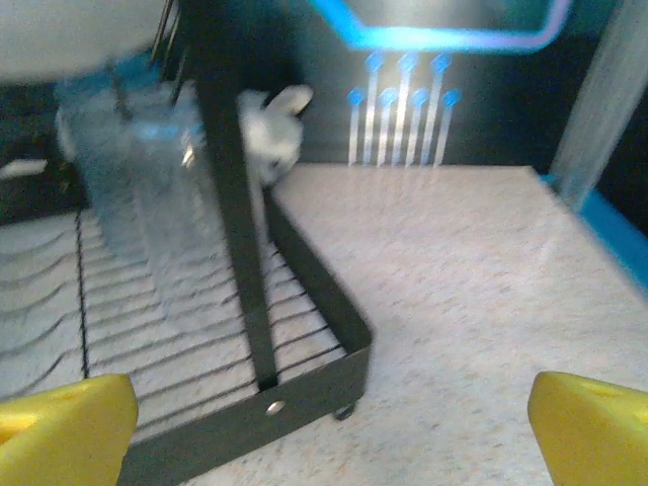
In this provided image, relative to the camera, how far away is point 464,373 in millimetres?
271

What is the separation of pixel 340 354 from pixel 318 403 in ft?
0.172

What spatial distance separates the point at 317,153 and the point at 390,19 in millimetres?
169

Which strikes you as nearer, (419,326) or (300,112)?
(419,326)

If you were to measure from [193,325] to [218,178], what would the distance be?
18.7cm

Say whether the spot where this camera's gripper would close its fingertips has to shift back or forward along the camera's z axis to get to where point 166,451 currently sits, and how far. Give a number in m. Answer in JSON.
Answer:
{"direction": "forward", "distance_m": 0.082}

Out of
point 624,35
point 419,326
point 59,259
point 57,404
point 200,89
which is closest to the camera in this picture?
point 57,404

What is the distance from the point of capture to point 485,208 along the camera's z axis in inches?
17.11

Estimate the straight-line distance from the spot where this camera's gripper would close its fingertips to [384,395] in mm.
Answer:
178

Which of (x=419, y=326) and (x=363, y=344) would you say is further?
(x=419, y=326)

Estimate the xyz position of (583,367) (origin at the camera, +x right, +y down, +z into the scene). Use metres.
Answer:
(0.181, 0.084, 0.275)

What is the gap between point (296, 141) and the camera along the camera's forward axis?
0.431m

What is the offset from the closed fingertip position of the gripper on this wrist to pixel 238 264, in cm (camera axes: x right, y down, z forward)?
(-3.1, -2.9, 4.3)

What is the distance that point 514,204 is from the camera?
44.1 centimetres

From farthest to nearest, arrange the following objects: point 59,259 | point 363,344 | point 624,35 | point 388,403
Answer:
point 624,35
point 59,259
point 388,403
point 363,344

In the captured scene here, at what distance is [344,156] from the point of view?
50.4 centimetres

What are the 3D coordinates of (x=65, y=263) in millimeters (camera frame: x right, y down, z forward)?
(-214, 14, 322)

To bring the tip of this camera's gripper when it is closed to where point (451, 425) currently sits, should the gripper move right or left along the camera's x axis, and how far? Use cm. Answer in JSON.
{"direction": "right", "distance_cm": 7.5}

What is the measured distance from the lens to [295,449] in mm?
228

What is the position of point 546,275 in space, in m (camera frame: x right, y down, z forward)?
(0.196, 0.026, 0.349)

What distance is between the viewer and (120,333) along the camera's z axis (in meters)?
0.266

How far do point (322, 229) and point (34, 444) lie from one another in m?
0.341

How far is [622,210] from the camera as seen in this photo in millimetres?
442

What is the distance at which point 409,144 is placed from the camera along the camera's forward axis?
495mm

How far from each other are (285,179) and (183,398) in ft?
0.979

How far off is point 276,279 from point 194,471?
0.153 meters

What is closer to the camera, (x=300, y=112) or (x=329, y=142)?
(x=300, y=112)
